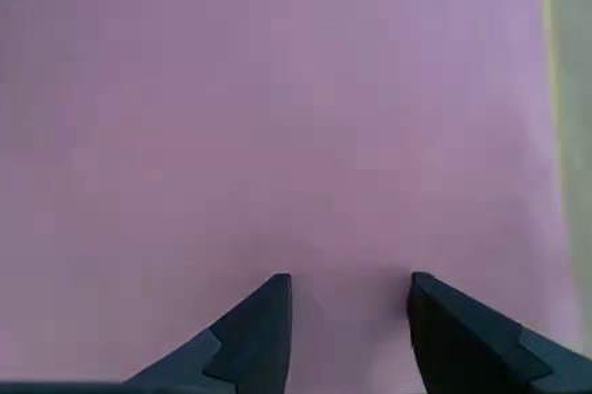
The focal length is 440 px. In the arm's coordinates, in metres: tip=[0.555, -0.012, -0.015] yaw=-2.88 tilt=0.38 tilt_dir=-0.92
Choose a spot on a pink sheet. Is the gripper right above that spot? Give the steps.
Pink sheet: at (171, 136)
Where the gripper would land: (358, 293)
Error right in the picture ≈ -0.047 m
Error up in the picture ≈ 0.040 m
Picture right, in the arm's axes = (cos(yaw), sin(yaw)) = (cos(-2.88), sin(-2.88)) = (-0.966, -0.259)
Picture up, in the arm's axes = (-sin(yaw), cos(yaw)) = (0.259, -0.966)
Move = error right × picture right + error up × picture up = -0.047 × (-0.966, -0.259) + 0.040 × (0.259, -0.966) = (0.056, -0.026) m
Target = tip + move = (0.555, -0.012) + (0.056, -0.026) = (0.611, -0.038) m
Distance to move = √(0.056² + (-0.026)²) = 0.062 m
Lined up (within 0.02 m)? 0.062 ≥ 0.02, so no
